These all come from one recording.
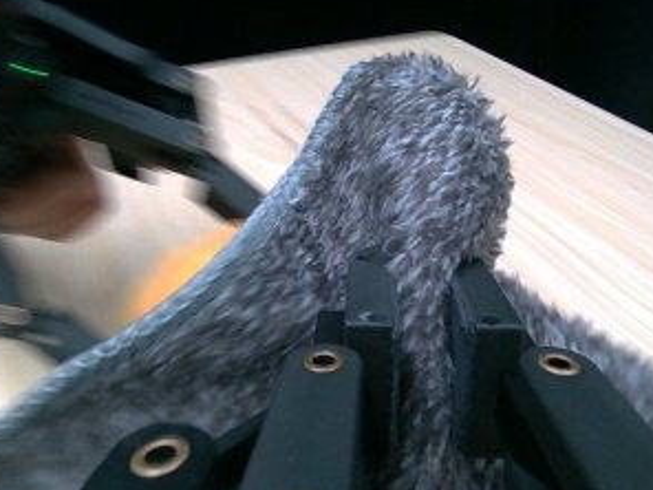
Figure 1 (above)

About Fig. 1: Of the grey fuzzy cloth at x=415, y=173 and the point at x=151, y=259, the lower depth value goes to the grey fuzzy cloth at x=415, y=173.
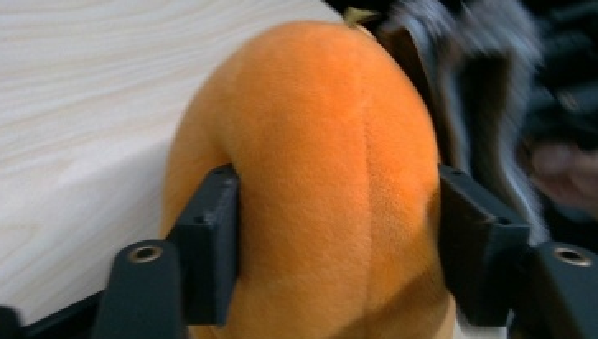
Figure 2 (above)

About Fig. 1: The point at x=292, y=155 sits 40 centimeters from the camera.
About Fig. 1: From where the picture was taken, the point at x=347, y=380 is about 6 centimeters away.
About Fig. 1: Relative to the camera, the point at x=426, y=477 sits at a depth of 8 centimeters.
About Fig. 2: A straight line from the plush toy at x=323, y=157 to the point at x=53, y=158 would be 15 centimeters long.
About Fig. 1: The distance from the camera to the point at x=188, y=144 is 17 centimeters.
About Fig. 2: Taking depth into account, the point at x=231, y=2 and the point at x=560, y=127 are 32 centimeters apart.
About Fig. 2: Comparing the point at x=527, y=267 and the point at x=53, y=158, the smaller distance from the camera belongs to the point at x=527, y=267.
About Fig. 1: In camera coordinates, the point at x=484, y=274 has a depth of 9 centimeters.
